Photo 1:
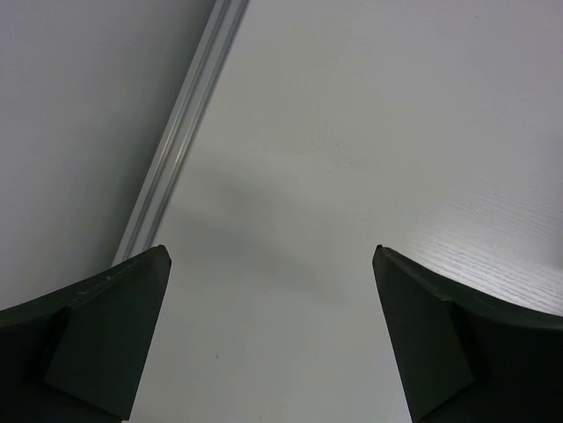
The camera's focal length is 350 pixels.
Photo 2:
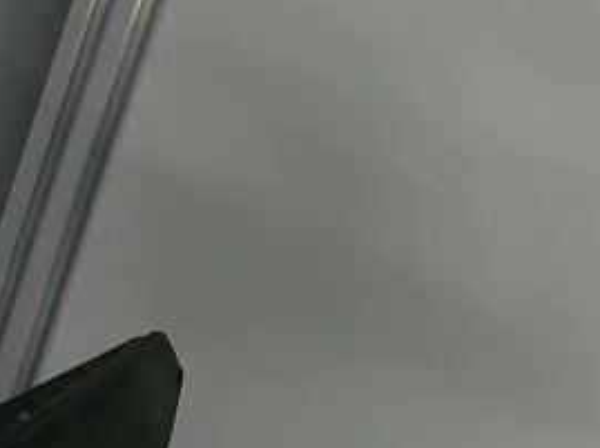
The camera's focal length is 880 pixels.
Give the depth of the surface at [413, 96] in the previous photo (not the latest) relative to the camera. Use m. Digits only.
0.318
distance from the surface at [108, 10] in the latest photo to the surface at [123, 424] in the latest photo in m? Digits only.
0.274
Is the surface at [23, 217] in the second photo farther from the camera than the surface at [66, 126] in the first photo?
Yes.
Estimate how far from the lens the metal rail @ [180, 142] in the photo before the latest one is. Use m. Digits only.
0.379
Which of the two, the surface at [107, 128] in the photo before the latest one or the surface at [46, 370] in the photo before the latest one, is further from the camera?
surface at [107, 128] in the photo before the latest one
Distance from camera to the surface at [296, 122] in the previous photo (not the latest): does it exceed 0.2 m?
Yes.
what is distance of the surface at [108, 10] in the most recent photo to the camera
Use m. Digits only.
0.377
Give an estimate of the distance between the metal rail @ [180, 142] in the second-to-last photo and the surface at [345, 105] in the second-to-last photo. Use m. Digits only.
0.181
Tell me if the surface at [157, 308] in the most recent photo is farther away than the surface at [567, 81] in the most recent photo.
Yes.
